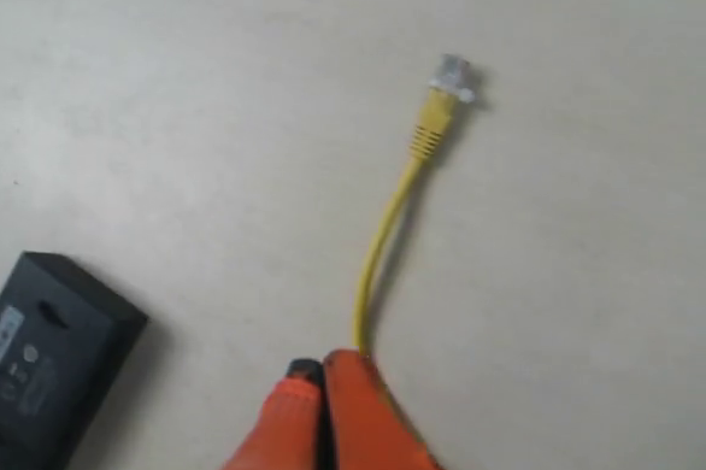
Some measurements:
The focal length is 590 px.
[request] Check: the box at (35,368) lies to the left of the end effector?
A. No B. Yes
[reply] B
[request] how far do the fingers have to go forward to get to the box at (35,368)
A. 5.3 centimeters B. 10.8 centimeters C. 45.8 centimeters D. 22.2 centimeters
[reply] B
